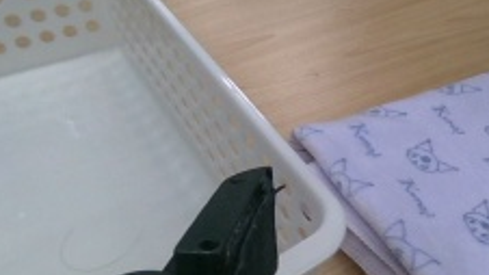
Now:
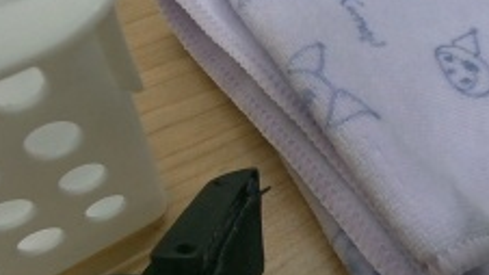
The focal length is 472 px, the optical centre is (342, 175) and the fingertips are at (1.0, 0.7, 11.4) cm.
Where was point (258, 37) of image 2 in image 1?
[363, 216]
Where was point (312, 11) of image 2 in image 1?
[392, 198]
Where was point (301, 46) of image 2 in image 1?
[391, 222]
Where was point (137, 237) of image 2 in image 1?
out of view
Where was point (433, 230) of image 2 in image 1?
out of view
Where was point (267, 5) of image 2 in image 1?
[367, 196]
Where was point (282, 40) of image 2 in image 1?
[379, 219]
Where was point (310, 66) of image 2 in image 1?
[398, 234]
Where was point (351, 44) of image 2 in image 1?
[416, 217]
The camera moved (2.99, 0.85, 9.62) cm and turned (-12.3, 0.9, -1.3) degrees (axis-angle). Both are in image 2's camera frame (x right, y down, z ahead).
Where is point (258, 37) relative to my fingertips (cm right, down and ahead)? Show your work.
Same point in image 1: (363, 216)
Lens distortion: small
Without the rotation = (363, 216) rotated by (12.3, -0.9, 1.3) degrees = (356, 115)
Disparity in x = 356 - 258 = 98 px
Pixels from centre = 356 - 342 = 14 px
Depth = (focal length × move right - pixels from centre × move ahead) / disparity = (472 × 2.99 - 14 × 9.62) / 98 = (1411.28 - 134.68) / 98 = 1276.6 / 98 = 13.0 cm
Right of the camera = (x - centre x) × depth / focal length = (258 - 342) × 13.0 / 472 = -2.3 cm
Down from the camera = (y - centre y) × depth / focal length = (37 - 175) × 13.0 / 472 = -3.8 cm
Offset = (right, down, depth) - fingertips = (-2.3, -3.8, 13.0) - (1.0, 0.7, 11.4) = (-3.3, -4.5, 1.6) cm
Between the fingers? no
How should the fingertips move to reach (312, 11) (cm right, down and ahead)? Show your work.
Same point in image 1: (392, 198)
Lens distortion: small
Without the rotation = (392, 198) rotated by (12.3, -0.9, 1.3) degrees = (386, 97)
Disparity in y = 97 - 11 = 86 px
Pixels from centre = 97 - 175 = -78 px
Depth = (focal length × move down - pixels from centre × move ahead) / disparity = (472 × 0.85 - (-78) × 9.62) / 86 = (401.2 - (-750.36)) / 86 = 1151.56 / 86 = 13.4 cm
Right of the camera = (x - centre x) × depth / focal length = (312 - 342) × 13.4 / 472 = -0.9 cm
Down from the camera = (y - centre y) × depth / focal length = (11 - 175) × 13.4 / 472 = -4.7 cm
Offset = (right, down, depth) - fingertips = (-0.9, -4.7, 13.4) - (1.0, 0.7, 11.4) = (-1.9, -5.4, 2.0) cm
Between the fingers? no
